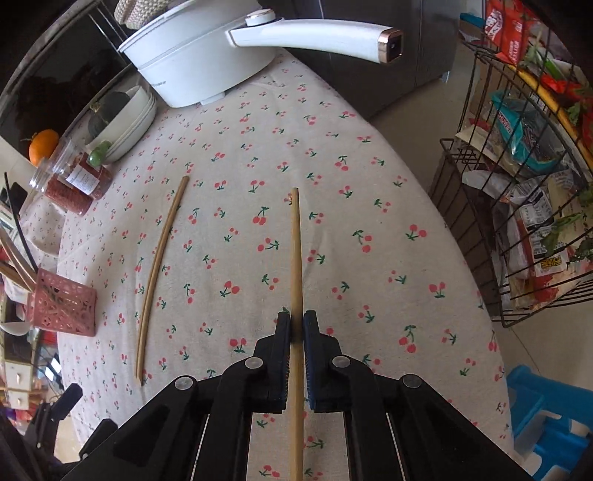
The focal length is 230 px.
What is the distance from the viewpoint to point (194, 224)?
20.4cm

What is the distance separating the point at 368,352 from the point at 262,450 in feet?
0.362

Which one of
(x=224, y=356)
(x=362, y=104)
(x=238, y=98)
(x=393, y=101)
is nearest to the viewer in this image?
(x=224, y=356)

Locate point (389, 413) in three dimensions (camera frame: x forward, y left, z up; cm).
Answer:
(6.4, -3.3, -5.5)

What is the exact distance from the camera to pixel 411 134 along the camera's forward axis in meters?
0.534

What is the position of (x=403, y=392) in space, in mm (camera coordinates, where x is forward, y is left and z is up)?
(61, -35, -44)

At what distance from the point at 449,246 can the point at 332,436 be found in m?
0.160

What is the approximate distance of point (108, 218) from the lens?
250 millimetres

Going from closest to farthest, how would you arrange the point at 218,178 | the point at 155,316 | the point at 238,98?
the point at 155,316 < the point at 218,178 < the point at 238,98

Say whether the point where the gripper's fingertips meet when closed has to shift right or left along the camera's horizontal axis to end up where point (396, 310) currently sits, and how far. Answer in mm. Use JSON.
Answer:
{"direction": "right", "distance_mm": 64}

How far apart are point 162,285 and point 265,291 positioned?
0.109m

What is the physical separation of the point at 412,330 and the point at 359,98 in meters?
0.565

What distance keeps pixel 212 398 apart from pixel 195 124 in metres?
0.338

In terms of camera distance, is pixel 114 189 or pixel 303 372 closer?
pixel 303 372

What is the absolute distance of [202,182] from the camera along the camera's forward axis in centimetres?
22.0

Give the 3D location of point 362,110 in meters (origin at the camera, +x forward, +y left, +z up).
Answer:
(0.500, -0.172, 0.403)

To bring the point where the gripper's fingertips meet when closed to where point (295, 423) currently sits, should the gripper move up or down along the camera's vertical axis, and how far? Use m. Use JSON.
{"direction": "down", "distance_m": 0.059}

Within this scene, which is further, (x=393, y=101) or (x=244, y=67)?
(x=393, y=101)

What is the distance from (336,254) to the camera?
164 mm

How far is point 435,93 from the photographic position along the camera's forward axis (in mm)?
572

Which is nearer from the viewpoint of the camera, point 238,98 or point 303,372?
point 303,372

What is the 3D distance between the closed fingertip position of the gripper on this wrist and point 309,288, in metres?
0.036

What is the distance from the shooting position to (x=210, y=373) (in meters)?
0.155

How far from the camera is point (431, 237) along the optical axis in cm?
14.9

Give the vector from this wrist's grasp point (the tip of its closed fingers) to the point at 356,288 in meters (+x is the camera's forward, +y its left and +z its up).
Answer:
(0.023, -0.039, 0.017)

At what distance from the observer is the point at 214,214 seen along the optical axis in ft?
0.662

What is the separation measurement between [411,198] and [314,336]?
0.134 metres
